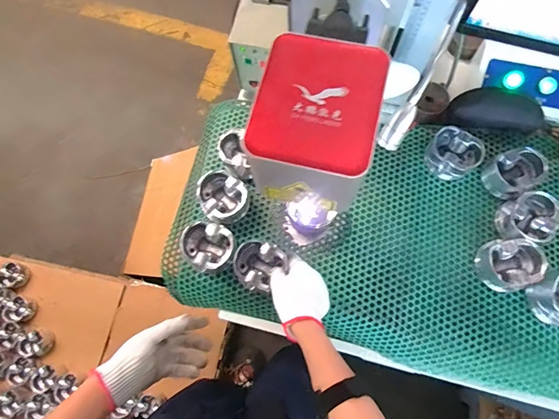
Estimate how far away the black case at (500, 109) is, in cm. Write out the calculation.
Edges: (443, 115), (546, 123)
Real size ~ 19.2 cm
Apparent size = sqrt((546 - 443)**2 + (123 - 115)**2) = 103 px
Focal length ~ 360 px
Depth = focal length * real size / apparent size = 360 * 19.2 / 103 = 67.1 cm
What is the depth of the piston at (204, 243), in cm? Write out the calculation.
Edges: (179, 246), (234, 246)
Real size ~ 9.4 cm
Apparent size = 234 - 179 = 55 px
Depth = focal length * real size / apparent size = 360 * 9.4 / 55 = 61.5 cm
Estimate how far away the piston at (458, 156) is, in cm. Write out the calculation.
Edges: (469, 132), (438, 178)
Real size ~ 9.8 cm
Apparent size = sqrt((469 - 438)**2 + (178 - 132)**2) = 55 px
Depth = focal length * real size / apparent size = 360 * 9.8 / 55 = 64.1 cm
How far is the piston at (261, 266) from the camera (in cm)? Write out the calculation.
Edges: (232, 266), (287, 266)
Real size ~ 9.0 cm
Apparent size = 287 - 232 = 55 px
Depth = focal length * real size / apparent size = 360 * 9.0 / 55 = 58.9 cm
